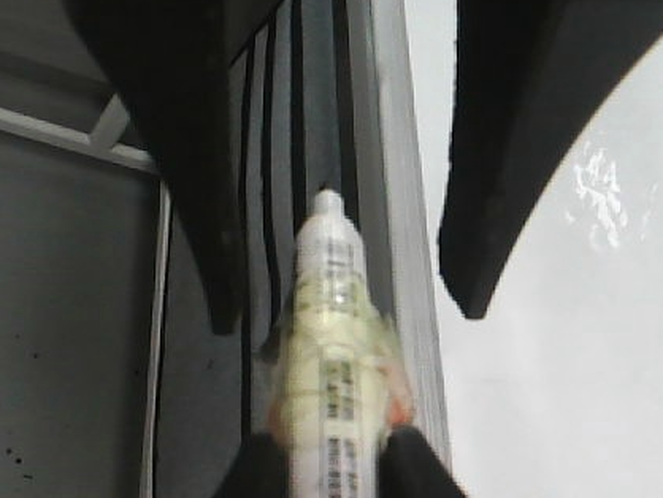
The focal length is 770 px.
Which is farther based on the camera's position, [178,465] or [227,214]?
[178,465]

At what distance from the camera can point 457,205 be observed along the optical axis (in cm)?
15.4

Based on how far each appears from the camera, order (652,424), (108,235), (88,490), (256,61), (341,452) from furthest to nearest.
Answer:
(108,235)
(88,490)
(256,61)
(652,424)
(341,452)

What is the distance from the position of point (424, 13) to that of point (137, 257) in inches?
34.45

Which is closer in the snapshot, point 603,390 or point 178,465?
point 603,390

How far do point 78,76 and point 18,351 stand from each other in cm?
40.7

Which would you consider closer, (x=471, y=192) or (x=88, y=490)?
(x=471, y=192)

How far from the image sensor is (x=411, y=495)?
0.091 metres

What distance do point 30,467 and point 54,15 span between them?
1.962 ft

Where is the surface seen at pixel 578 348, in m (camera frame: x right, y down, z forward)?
(0.104, 0.042, 0.327)

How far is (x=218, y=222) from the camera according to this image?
13.1 centimetres

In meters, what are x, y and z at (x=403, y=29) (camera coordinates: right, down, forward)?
(0.040, -0.122, 0.439)

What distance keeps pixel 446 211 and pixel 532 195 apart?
26mm

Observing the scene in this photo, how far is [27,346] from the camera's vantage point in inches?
42.59

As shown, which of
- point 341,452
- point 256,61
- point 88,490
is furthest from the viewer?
point 88,490

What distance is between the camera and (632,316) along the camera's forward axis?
323 mm

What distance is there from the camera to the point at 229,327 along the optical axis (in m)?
0.147

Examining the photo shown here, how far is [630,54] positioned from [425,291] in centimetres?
25.0

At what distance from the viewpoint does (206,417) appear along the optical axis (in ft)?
1.937

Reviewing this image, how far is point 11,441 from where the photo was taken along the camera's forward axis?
102.0cm

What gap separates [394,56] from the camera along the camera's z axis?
1.423 ft

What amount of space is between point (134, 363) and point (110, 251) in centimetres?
18.2

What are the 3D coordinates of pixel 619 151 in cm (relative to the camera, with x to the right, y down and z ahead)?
(13.1, -4.4, 35.6)
